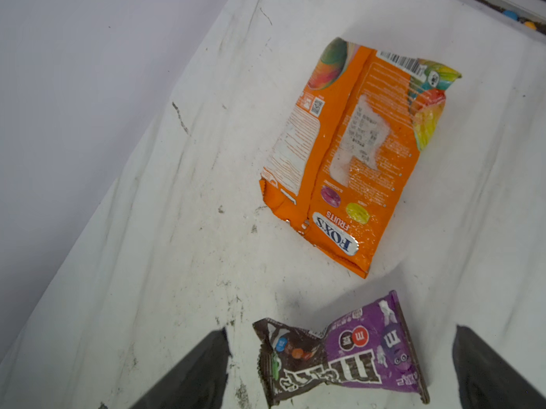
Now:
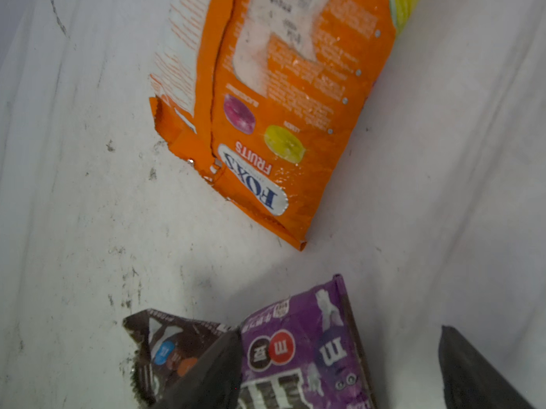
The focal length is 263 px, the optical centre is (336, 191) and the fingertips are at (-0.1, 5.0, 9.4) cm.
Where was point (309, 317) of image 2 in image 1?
[376, 317]
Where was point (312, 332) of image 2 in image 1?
[378, 326]
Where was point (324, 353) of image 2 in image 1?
[386, 340]
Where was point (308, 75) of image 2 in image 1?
[372, 177]
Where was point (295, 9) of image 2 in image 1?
[366, 145]
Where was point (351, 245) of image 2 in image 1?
[397, 273]
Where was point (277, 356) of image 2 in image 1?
[357, 341]
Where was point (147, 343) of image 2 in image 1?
[268, 339]
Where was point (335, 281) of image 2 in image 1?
[391, 294]
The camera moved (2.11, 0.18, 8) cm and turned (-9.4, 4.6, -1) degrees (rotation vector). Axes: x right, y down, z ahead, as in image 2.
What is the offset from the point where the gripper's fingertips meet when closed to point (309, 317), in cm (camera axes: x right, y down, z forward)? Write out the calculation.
Match in image 1: (376, 317)
Lens distortion: small
Corrected for the turn = (376, 317) rotated by (9.4, -4.6, 1) degrees = (351, 267)
Disparity in y = 267 - 317 = -50 px
Pixels from centre = 267 - 191 = 76 px
Depth = (focal length × move down - pixels from centre × move ahead) / disparity = (263 × 0.18 - 76 × 8) / (-50) = (47.34 - 608) / (-50) = -560.66 / (-50) = 11.2 cm
Right of the camera ≈ -1.2 cm
Down from the camera ≈ 5.1 cm
Offset = (right, down, depth) - fingertips = (-1.2, 5.1, 11.2) - (-0.1, 5.0, 9.4) = (-1.1, 0.1, 1.8) cm
Between the fingers? no
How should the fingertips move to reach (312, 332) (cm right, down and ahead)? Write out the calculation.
Match in image 1: (378, 326)
Lens distortion: small
Corrected for the turn = (378, 326) rotated by (9.4, -4.6, 1) degrees = (353, 275)
Disparity in y = 275 - 332 = -57 px
Pixels from centre = 275 - 191 = 84 px
Depth = (focal length × move down - pixels from centre × move ahead) / disparity = (263 × 0.18 - 84 × 8) / (-57) = (47.34 - 672) / (-57) = -624.66 / (-57) = 11.0 cm
Right of the camera ≈ -1.0 cm
Down from the camera ≈ 5.5 cm
Offset = (right, down, depth) - fingertips = (-1.0, 5.5, 11.0) - (-0.1, 5.0, 9.4) = (-0.9, 0.5, 1.6) cm
Between the fingers? maybe
